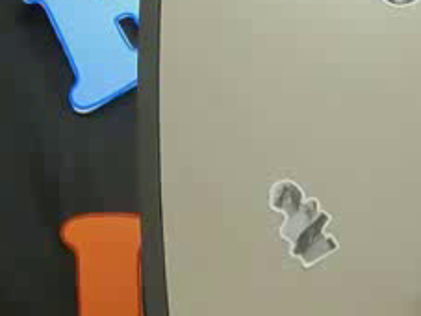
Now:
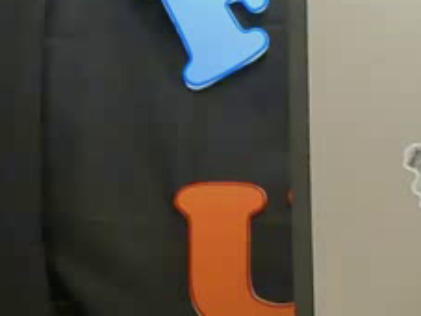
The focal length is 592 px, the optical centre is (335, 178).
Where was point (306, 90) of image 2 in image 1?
[157, 104]
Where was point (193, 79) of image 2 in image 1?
[80, 101]
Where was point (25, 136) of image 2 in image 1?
out of view
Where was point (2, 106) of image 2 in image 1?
out of view
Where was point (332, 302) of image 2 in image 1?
out of view
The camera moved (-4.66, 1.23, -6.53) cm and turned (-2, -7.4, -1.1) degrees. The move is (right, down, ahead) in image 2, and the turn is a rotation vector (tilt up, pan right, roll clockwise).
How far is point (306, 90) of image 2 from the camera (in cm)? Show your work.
Same point in image 1: (157, 104)
Lens distortion: too large to triangulate
Estimated depth ≈ 48.9 cm
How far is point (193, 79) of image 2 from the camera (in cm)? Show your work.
Same point in image 1: (80, 101)
Lens distortion: too large to triangulate
Estimated depth ≈ 96.8 cm
